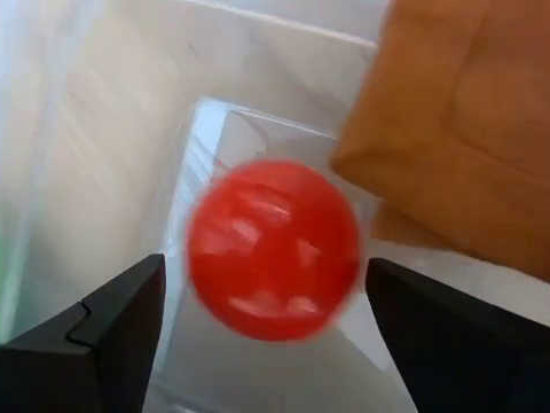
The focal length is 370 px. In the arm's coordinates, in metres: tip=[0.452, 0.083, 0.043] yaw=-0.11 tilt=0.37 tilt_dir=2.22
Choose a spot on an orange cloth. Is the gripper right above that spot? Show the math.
Orange cloth: at (469, 145)
Spot straight below the gripper: (267, 273)
Offset right in the image ≈ 0.039 m
Offset up in the image ≈ 0.033 m
Image right, in the arm's axes = (cos(yaw), sin(yaw)) = (cos(-0.11), sin(-0.11)) = (0.994, -0.110)
Image up, in the arm's axes = (-sin(yaw), cos(yaw)) = (0.110, 0.994)
Move = offset right · image right + offset up · image up = 0.039 · (0.994, -0.110) + 0.033 · (0.110, 0.994) = (0.042, 0.029) m
Target = tip + move = (0.452, 0.083) + (0.042, 0.029) = (0.494, 0.112) m
Length of the move = √(0.042² + 0.029²) = 0.051 m
Lined up (within 0.02 m)? 0.051 ≥ 0.02, so no
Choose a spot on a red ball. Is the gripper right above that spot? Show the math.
Red ball: at (273, 231)
Spot straight below the gripper: (267, 273)
Offset right in the image ≈ 0.004 m
Offset up in the image ≈ 0.016 m
Image right, in the arm's axes = (cos(yaw), sin(yaw)) = (cos(-0.11), sin(-0.11)) = (0.994, -0.110)
Image up, in the arm's axes = (-sin(yaw), cos(yaw)) = (0.110, 0.994)
Move = offset right · image right + offset up · image up = 0.004 · (0.994, -0.110) + 0.016 · (0.110, 0.994) = (0.006, 0.015) m
Target = tip + move = (0.452, 0.083) + (0.006, 0.015) = (0.458, 0.098) m
Length of the move = √(0.006² + 0.015²) = 0.016 m
Lined up (within 0.02 m)? 0.016 < 0.02, so yes
